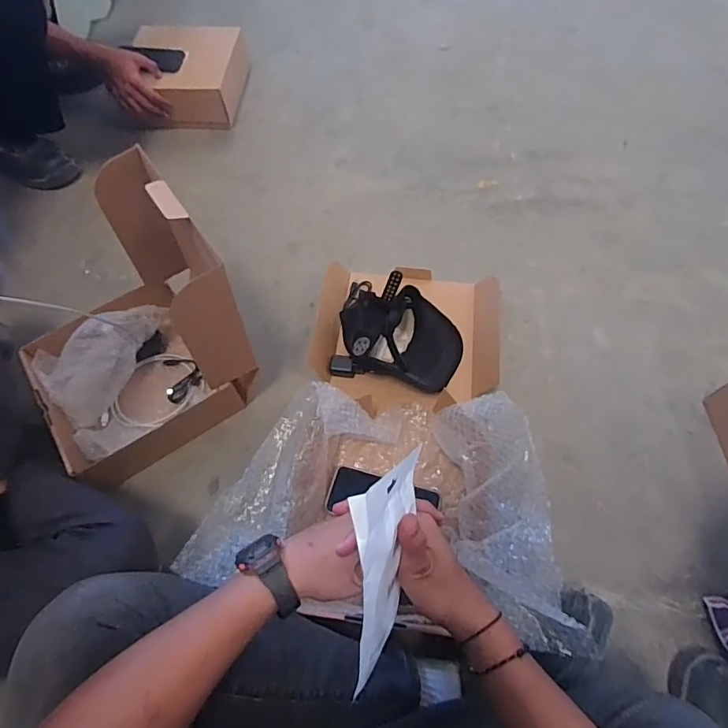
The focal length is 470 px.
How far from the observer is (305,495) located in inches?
26.08

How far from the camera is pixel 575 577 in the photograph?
69.0cm

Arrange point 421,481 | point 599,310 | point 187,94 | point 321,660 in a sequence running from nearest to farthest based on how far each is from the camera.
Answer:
point 321,660 → point 421,481 → point 599,310 → point 187,94

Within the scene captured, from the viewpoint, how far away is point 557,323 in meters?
0.88

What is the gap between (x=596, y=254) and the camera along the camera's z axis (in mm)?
940

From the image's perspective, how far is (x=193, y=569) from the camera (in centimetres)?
60.4

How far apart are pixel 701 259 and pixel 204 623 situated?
106.2 centimetres

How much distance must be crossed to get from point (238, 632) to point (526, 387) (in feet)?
1.97

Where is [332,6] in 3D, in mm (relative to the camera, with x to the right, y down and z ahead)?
(-91, -1023, 1352)

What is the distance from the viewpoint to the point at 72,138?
105.5 centimetres

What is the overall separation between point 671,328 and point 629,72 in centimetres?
78.1

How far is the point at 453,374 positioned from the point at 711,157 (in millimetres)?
846

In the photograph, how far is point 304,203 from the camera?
3.447 ft

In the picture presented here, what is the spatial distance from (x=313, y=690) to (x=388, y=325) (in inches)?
20.30

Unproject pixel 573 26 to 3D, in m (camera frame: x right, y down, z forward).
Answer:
(0.573, -0.925, 1.293)

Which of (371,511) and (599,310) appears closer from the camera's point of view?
(371,511)

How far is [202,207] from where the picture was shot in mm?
1011

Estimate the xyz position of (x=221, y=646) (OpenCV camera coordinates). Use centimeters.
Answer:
(-12.6, 25.0, 41.7)

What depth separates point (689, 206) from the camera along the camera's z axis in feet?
3.28

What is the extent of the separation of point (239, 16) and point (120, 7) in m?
0.37

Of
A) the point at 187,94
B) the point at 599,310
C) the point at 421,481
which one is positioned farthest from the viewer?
the point at 187,94

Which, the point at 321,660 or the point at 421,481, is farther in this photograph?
the point at 421,481

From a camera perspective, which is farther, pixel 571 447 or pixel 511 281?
pixel 511 281
